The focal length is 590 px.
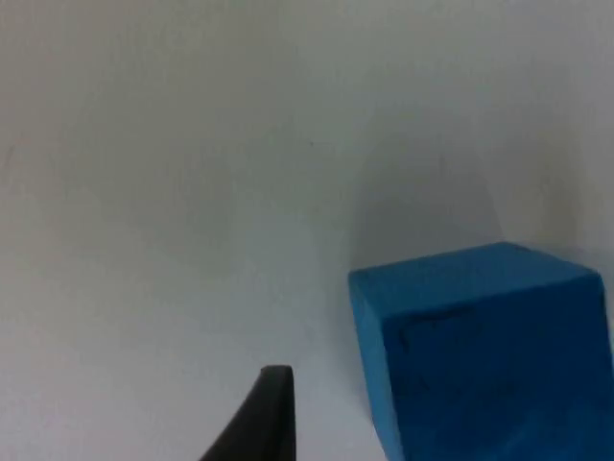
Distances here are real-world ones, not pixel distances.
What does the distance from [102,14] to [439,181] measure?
4.34 inches

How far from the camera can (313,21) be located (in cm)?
17.5

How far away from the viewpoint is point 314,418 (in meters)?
0.181

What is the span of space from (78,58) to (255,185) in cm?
6.2

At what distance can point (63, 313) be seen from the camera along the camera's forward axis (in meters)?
0.174

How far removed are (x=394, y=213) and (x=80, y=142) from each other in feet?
0.312

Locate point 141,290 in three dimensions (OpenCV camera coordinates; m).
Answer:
(-0.050, 0.015, 0.175)

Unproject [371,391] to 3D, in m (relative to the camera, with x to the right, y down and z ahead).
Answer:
(0.017, 0.043, 0.168)

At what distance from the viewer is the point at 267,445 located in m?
0.089

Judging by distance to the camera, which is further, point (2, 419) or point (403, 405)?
point (2, 419)

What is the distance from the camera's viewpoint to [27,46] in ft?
0.556

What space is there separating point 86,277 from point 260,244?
5.1cm

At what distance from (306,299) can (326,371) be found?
2.3 cm

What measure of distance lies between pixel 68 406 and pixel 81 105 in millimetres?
88

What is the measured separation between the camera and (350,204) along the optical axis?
179mm

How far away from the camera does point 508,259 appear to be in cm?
15.7

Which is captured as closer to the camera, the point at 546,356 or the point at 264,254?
the point at 546,356

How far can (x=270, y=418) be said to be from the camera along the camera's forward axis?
96mm

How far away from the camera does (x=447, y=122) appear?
0.180 metres

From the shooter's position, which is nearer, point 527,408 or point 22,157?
point 527,408

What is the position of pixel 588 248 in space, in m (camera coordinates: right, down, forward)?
(0.087, 0.002, 0.185)
